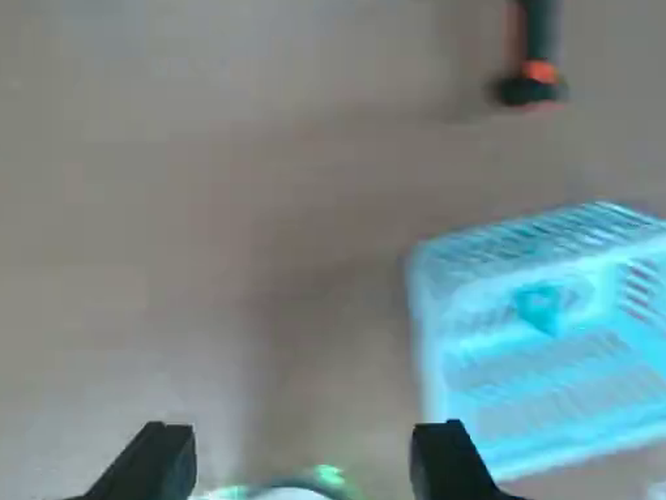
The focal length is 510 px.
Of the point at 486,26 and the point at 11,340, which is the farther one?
the point at 11,340

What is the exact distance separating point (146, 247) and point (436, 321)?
1.053 ft

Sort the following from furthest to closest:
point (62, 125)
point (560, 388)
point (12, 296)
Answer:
point (560, 388) → point (12, 296) → point (62, 125)

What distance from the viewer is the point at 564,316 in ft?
2.154

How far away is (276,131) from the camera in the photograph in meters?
0.524

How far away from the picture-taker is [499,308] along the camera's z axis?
0.638 meters

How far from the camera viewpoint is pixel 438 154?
0.555m

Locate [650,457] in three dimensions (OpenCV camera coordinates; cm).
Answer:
(51.0, 33.3, 78.4)

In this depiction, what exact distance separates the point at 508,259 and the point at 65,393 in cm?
53.7

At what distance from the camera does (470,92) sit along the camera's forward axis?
1.755 ft

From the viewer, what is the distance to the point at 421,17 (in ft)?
1.646

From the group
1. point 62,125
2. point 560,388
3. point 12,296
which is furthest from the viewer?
point 560,388

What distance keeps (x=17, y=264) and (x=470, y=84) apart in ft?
1.697

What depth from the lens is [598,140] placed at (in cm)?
57.3

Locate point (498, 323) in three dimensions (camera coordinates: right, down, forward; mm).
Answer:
(213, 95, 646)

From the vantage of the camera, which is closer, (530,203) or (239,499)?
(530,203)

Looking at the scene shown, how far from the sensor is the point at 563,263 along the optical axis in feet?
1.398

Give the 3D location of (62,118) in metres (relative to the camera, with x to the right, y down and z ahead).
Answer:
(-0.262, -0.127, 0.493)

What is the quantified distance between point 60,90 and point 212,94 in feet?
0.461

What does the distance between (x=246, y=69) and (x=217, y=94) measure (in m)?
0.037

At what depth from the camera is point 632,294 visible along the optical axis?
0.615m

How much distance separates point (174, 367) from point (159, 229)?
0.586 ft

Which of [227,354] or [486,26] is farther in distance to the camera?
[227,354]
